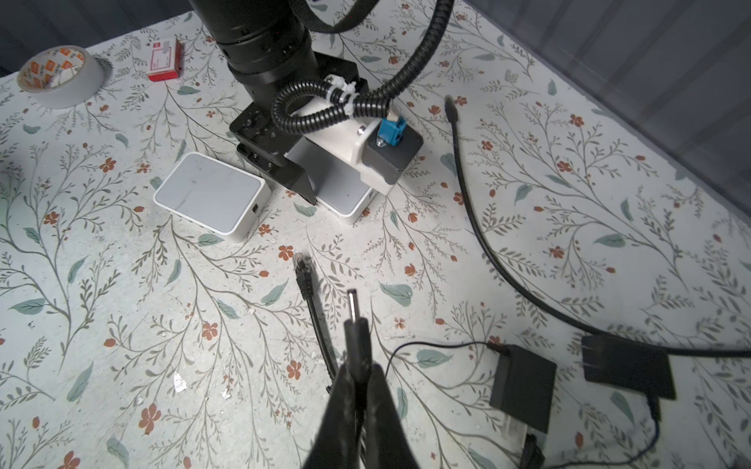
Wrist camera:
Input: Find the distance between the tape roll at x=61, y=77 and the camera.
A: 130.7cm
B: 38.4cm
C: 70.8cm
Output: B
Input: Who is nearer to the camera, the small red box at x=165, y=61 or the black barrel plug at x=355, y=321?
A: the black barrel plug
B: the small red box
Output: A
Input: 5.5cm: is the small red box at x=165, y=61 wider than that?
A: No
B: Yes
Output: A
